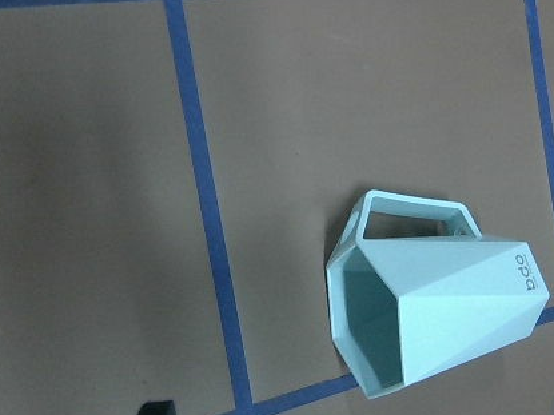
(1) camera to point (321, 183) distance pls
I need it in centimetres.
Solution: 36.6 cm.
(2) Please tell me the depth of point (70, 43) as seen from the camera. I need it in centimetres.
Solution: 31.9 cm.
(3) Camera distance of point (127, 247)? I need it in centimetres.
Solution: 33.1 cm.
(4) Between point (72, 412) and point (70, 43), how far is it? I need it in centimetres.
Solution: 18.8 cm.
